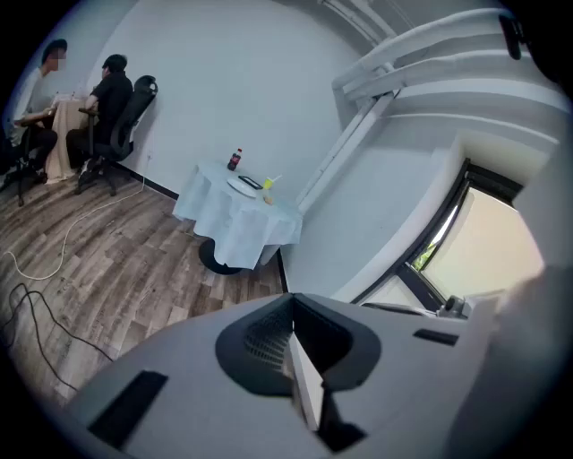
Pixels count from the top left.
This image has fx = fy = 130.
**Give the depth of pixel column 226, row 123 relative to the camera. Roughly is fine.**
It's about 103cm away.

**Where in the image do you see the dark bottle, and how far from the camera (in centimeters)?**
column 234, row 162, 84cm

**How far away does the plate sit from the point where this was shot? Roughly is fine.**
Roughly 70cm.

